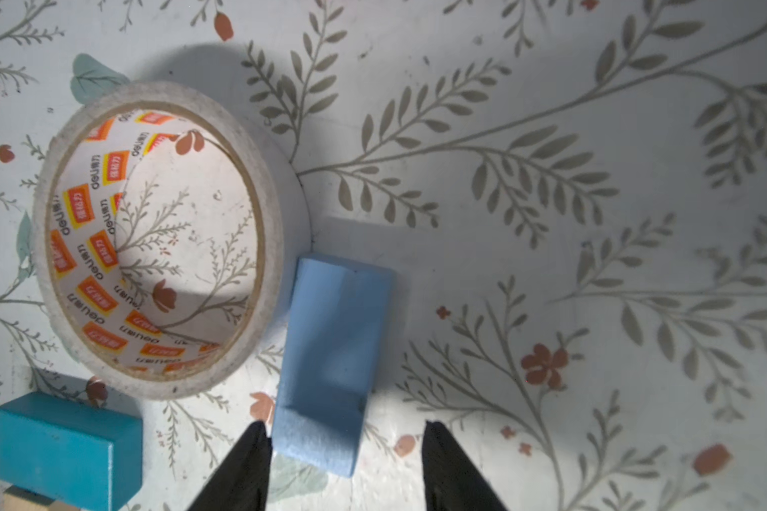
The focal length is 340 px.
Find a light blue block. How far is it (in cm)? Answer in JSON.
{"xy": [335, 350], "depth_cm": 10.2}
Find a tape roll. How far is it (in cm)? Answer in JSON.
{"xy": [164, 245], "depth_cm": 13.2}
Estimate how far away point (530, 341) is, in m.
0.104
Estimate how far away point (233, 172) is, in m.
0.124
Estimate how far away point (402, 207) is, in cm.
11.0
